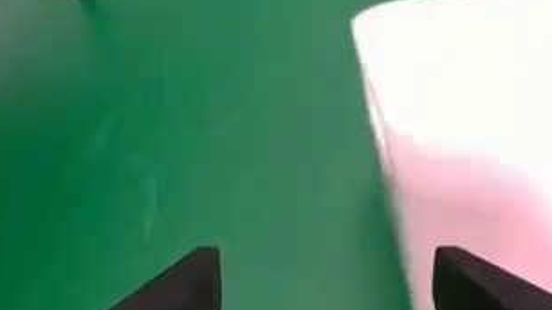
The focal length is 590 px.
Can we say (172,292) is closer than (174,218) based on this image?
Yes

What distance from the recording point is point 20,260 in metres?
0.283

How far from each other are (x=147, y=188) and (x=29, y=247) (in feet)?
0.210

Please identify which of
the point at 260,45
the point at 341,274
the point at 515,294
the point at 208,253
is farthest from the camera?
the point at 260,45

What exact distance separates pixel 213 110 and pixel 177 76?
0.034 meters

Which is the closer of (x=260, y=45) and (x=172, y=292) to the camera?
(x=172, y=292)

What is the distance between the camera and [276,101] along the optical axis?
1.030 ft

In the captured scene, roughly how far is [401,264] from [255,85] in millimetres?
127

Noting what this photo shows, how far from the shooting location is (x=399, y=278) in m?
0.253

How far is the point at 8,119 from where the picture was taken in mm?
333

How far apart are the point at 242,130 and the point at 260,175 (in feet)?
0.097

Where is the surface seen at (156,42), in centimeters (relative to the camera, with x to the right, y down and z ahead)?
(-7.2, -6.7, 35.0)

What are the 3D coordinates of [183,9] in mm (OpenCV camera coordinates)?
(-57, -89, 362)

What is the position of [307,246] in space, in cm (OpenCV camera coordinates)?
(1.4, 4.2, 26.7)

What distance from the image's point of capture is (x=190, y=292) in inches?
3.28

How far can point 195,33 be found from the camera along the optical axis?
35.0cm

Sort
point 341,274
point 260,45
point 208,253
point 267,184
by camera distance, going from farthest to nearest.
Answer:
point 260,45 > point 267,184 > point 341,274 > point 208,253

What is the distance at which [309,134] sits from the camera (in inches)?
11.82

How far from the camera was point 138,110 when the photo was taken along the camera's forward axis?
324 mm

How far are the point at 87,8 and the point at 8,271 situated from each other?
0.580ft

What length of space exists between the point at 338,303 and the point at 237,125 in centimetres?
11.0

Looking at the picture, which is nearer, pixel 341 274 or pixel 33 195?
pixel 341 274

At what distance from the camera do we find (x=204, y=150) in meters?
0.303
